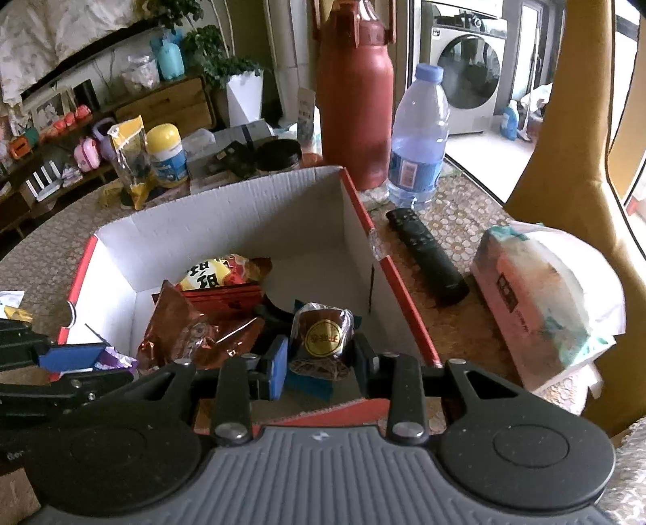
Operator: What depth does the camera see the black remote at <425, 256> at? Use inches. Roughly is fine.
Robot: About 12 inches.
Operator: Which is nearer in depth, the gold label at <323, 335> or the wrapped tissue pack at <541, 299>?
Robot: The gold label.
Operator: Please compare pixel <423, 20> and pixel <481, 343> and say which is nearer to the camera.
Robot: Pixel <481, 343>.
Operator: How far into the scene is pixel <365, 107>, counting from the camera? Use inches. Roughly is fine.
Robot: About 13 inches.
Operator: camera-to-pixel <318, 345> minus camera-to-pixel <188, 393>? Use inches. Roughly is fine.
Robot: About 2 inches.
Operator: How distant is the wrapped tissue pack at <541, 299> from the gold label at <323, 335>? Use inches. Roughly is fine.
Robot: About 8 inches.
